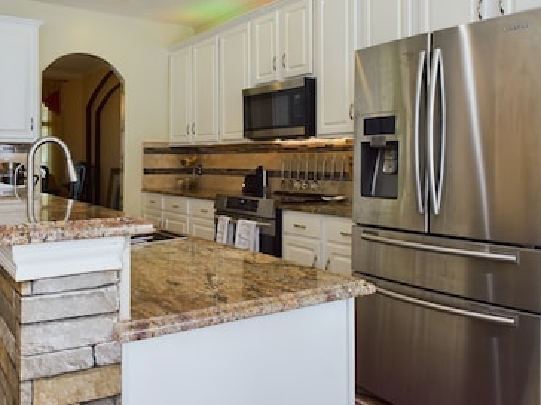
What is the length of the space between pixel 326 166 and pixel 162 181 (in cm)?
212

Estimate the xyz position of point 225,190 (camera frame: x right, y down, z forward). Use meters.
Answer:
(-0.46, -0.12, 5.11)

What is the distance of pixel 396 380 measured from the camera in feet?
8.39

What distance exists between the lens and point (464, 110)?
2209 millimetres

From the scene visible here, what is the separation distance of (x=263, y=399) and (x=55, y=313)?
509 millimetres

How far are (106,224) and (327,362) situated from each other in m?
0.64

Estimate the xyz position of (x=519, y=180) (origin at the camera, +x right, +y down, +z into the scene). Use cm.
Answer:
(94, -9, 207)

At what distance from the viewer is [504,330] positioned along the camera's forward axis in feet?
7.07

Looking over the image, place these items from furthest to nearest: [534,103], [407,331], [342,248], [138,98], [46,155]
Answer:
[46,155], [138,98], [342,248], [407,331], [534,103]

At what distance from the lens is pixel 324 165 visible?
4108 mm

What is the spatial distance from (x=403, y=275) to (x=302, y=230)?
1054mm

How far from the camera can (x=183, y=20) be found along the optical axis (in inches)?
206

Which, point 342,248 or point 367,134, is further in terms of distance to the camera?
point 342,248

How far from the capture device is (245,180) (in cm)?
457

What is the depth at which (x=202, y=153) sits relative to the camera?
17.9 ft

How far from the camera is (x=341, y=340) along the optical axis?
4.18 feet

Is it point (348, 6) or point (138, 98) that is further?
point (138, 98)

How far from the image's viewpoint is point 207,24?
5318mm

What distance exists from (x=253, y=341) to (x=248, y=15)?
3.55m

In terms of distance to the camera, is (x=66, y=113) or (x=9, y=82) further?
(x=66, y=113)

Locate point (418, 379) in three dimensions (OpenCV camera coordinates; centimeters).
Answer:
(65, 79, 246)

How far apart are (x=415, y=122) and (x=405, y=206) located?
39 centimetres

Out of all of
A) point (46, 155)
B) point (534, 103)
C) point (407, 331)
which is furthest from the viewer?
point (46, 155)
